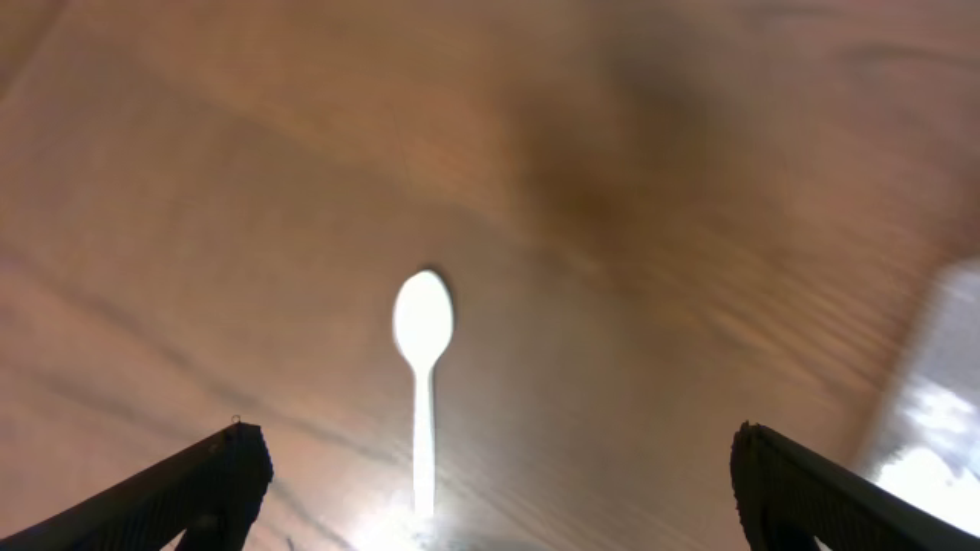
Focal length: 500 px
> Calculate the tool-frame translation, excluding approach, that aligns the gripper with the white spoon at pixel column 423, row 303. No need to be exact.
left by 50 millimetres; down by 101 millimetres
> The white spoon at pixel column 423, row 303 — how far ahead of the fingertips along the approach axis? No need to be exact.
239 millimetres
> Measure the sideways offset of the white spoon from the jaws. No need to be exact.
left by 50 millimetres
